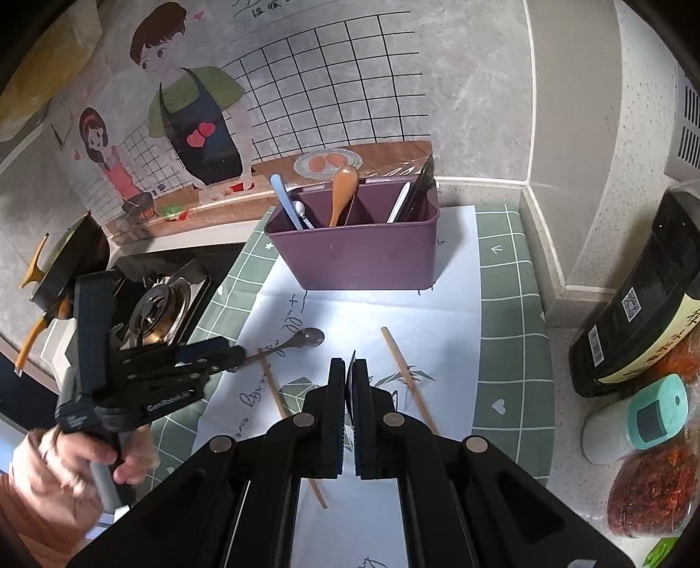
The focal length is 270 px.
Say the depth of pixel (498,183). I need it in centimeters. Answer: around 33cm
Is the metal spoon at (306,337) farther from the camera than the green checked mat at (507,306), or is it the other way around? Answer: the metal spoon
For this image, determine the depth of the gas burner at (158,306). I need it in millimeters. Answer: around 392mm
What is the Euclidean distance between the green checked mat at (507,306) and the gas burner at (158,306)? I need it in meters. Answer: around 0.53m
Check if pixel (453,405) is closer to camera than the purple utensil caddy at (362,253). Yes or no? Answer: yes
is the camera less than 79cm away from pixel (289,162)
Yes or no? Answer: yes
